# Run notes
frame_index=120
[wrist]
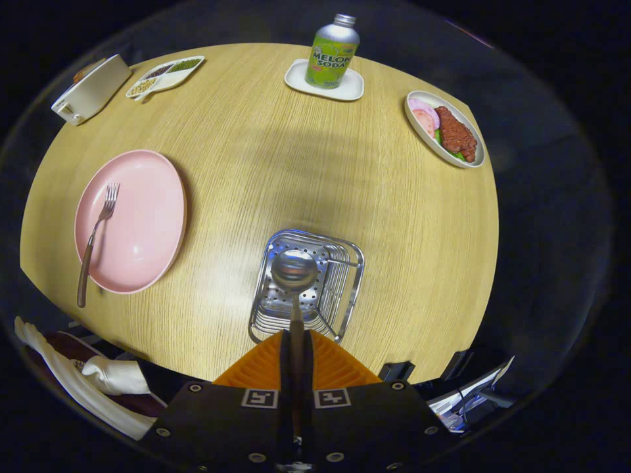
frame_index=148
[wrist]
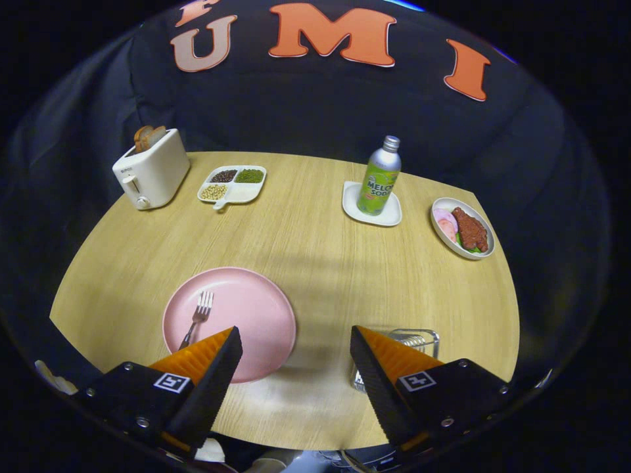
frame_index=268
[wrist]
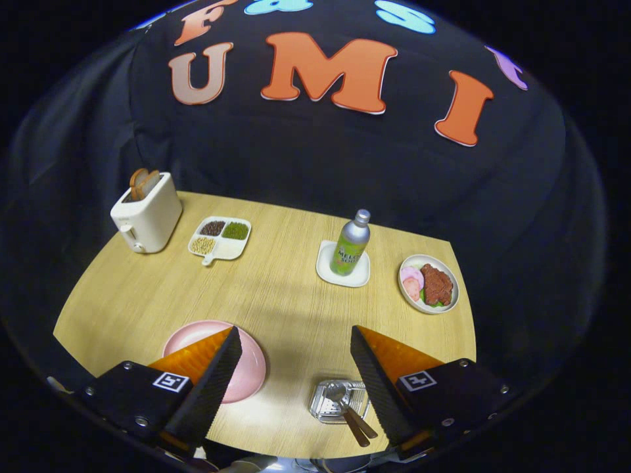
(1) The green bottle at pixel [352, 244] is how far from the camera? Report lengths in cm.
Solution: Roughly 42.0 cm.
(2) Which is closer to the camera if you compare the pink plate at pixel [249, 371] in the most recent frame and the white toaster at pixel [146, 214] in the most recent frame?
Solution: The pink plate.
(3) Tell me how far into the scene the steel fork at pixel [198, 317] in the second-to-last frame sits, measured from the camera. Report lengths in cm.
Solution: Roughly 26.7 cm.
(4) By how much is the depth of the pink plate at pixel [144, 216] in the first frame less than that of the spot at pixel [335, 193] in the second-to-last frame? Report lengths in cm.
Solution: 28.9 cm.
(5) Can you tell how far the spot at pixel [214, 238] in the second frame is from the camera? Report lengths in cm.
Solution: Roughly 38.2 cm.
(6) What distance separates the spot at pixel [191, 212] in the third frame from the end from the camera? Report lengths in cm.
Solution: Roughly 23.0 cm.
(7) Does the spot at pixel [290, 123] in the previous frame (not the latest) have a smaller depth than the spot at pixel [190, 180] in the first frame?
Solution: Nope.
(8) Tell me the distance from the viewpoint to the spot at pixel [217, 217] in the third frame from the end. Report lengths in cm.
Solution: Roughly 23.7 cm.
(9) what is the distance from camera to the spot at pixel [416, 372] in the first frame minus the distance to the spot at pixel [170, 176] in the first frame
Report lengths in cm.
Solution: Roughly 5.1 cm.
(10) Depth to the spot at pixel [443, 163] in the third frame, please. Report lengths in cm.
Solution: Roughly 55.4 cm.
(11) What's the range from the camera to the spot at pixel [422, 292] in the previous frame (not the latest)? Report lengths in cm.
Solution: Roughly 34.0 cm.
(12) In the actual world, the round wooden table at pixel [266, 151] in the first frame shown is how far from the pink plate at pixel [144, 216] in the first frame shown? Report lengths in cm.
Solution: Roughly 18.8 cm.
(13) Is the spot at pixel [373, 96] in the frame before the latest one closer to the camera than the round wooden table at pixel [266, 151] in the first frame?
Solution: Nope.
